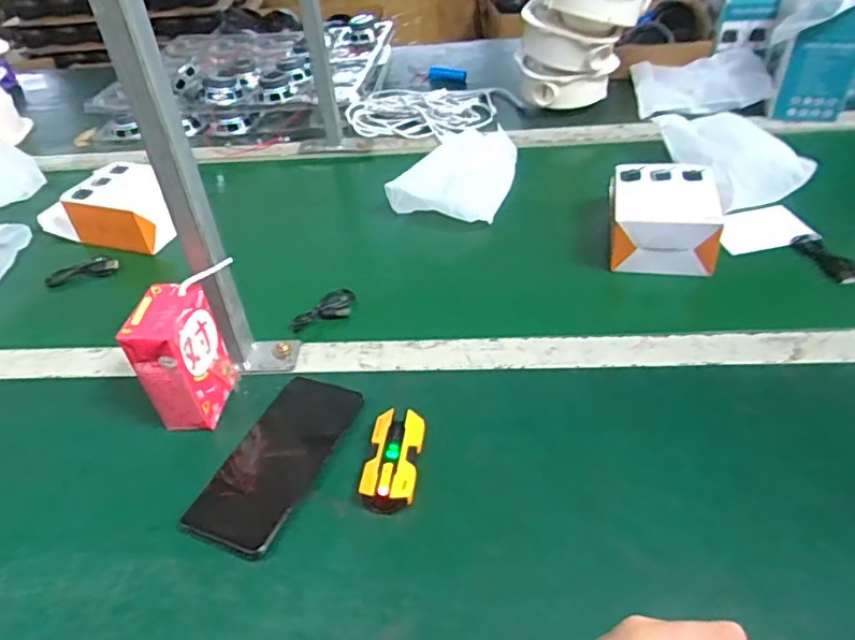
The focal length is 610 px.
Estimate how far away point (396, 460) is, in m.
0.44
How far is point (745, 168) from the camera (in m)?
0.70
